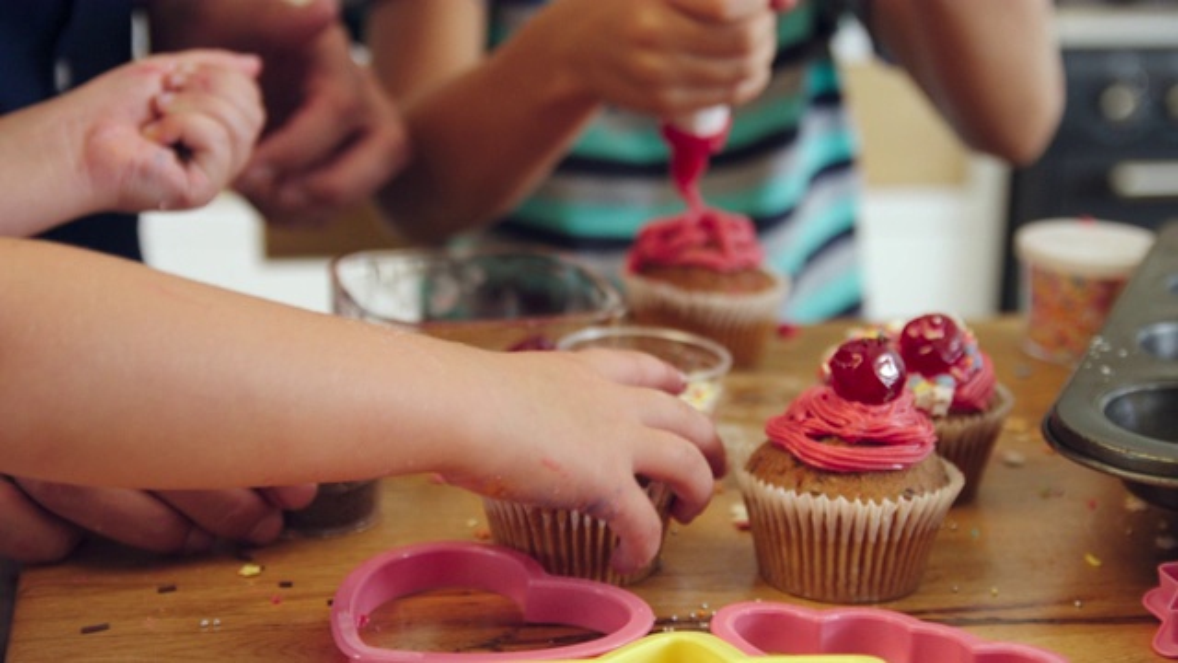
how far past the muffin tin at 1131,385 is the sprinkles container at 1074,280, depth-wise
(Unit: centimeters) 19.5 cm
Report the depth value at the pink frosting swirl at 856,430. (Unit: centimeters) 75.3 cm
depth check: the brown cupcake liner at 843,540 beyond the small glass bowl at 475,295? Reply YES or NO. NO
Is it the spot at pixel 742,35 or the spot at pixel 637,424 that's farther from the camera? the spot at pixel 742,35
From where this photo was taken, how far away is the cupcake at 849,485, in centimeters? 75.6 cm
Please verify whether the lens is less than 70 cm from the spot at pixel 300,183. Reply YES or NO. NO
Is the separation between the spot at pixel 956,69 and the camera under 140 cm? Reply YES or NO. YES
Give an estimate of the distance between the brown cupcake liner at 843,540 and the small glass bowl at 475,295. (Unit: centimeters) 28.4 cm
